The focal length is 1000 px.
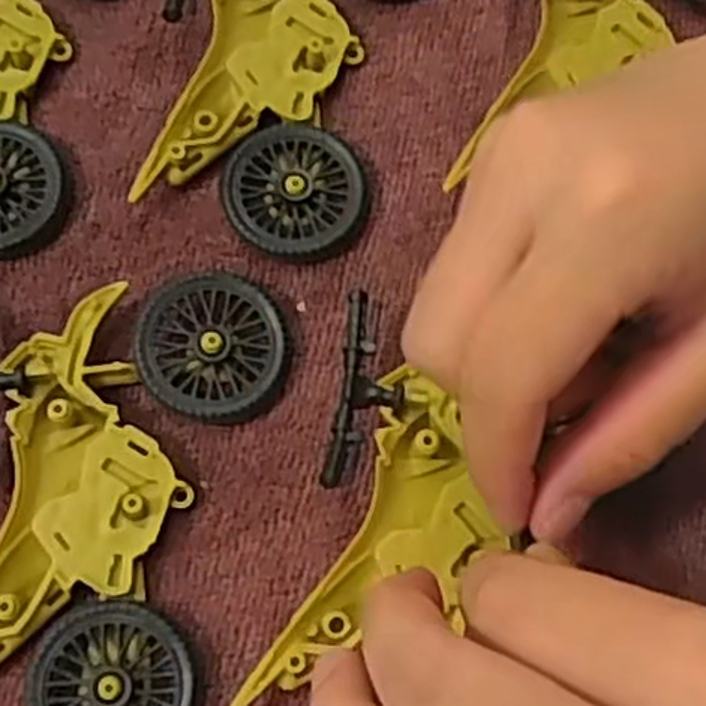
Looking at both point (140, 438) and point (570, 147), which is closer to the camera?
point (570, 147)

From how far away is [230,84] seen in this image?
0.275 m

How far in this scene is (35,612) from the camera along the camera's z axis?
0.231 metres

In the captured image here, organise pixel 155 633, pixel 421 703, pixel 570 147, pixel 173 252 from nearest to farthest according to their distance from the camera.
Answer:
pixel 421 703, pixel 570 147, pixel 155 633, pixel 173 252

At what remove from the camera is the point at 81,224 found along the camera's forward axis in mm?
269

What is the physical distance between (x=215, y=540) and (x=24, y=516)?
1.77 inches

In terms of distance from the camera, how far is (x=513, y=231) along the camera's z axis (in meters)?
0.182

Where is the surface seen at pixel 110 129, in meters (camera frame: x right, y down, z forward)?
(-0.067, -0.062, 0.278)

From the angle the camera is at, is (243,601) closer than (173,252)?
Yes

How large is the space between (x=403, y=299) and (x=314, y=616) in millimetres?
84

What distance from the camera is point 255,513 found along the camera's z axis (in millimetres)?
244

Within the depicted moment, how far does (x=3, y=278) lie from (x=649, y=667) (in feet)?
0.628

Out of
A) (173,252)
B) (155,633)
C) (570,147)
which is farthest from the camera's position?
(173,252)

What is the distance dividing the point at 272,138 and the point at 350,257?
0.126 feet

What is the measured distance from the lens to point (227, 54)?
0.275 m

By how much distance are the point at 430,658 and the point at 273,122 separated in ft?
0.545

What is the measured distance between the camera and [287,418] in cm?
25.2

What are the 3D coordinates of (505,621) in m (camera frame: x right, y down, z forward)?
(0.025, 0.043, 0.162)

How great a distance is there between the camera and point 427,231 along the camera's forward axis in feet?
0.877

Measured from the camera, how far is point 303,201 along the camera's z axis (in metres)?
0.265

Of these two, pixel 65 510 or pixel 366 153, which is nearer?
pixel 65 510

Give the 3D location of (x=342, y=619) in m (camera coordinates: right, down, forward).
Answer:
(-0.002, 0.061, 0.227)

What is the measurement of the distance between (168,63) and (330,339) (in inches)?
3.73
